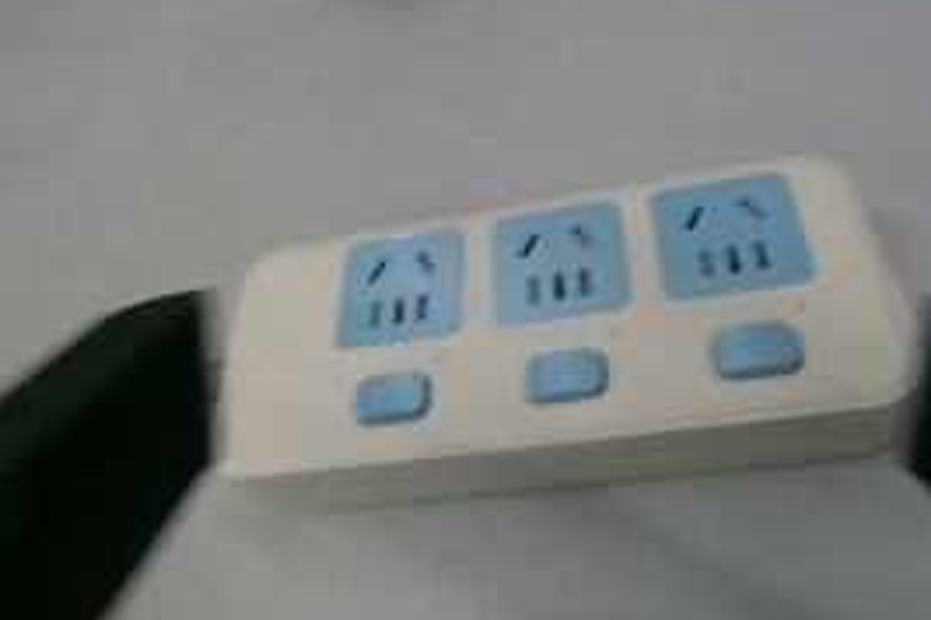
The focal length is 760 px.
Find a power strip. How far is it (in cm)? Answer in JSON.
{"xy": [649, 327], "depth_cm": 17.6}
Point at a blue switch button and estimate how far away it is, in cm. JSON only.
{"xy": [754, 348], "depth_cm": 16.5}
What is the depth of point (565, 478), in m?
0.18
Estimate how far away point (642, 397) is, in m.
0.17
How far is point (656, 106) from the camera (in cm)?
25.5
